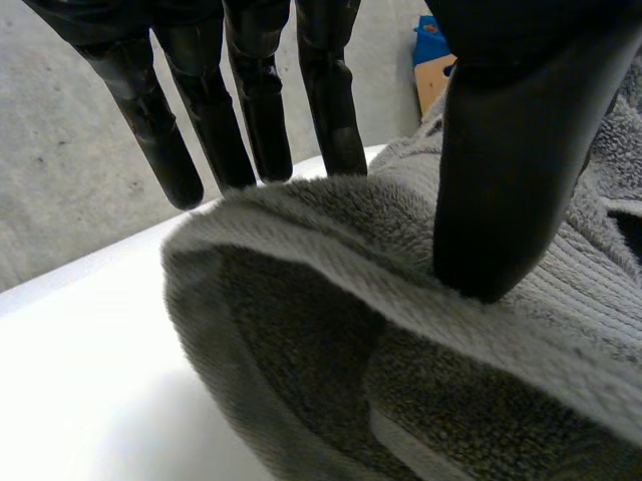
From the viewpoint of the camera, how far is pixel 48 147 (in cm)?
56.9

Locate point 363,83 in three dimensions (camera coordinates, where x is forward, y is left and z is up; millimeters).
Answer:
(1122, -119, 459)

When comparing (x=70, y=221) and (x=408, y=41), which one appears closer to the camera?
(x=70, y=221)

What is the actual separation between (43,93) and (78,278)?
279 mm

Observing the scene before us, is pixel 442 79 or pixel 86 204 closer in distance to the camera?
pixel 86 204

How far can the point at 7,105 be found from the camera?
534mm

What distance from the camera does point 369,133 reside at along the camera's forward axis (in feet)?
3.770

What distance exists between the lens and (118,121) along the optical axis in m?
0.639

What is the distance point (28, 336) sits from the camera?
0.389 meters

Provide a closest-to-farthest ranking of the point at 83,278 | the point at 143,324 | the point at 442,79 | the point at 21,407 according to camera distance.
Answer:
the point at 21,407
the point at 143,324
the point at 83,278
the point at 442,79

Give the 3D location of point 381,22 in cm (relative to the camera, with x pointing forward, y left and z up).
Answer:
(117.3, -17.9, 66.5)

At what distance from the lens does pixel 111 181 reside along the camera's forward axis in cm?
63.5

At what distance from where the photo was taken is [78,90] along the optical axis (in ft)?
1.956

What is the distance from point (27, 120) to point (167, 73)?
239 mm

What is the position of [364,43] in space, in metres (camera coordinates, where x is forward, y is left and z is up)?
(1.121, -0.122, 0.574)

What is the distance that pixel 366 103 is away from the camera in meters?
1.132

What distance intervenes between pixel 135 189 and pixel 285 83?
435 mm

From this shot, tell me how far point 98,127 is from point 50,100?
70mm

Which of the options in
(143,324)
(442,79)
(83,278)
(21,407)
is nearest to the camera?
(21,407)

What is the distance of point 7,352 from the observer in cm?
36.9

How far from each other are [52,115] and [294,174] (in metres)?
0.415

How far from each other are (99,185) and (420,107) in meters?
1.077
